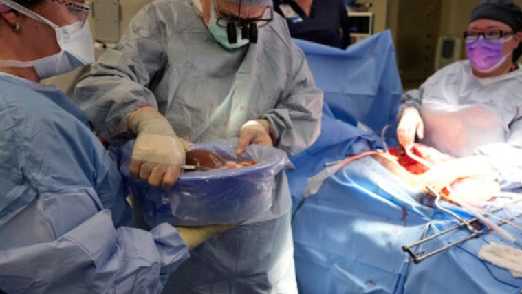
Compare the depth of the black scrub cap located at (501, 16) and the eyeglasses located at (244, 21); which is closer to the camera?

the eyeglasses

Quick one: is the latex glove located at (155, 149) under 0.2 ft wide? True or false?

false

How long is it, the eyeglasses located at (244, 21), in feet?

about 0.5 ft

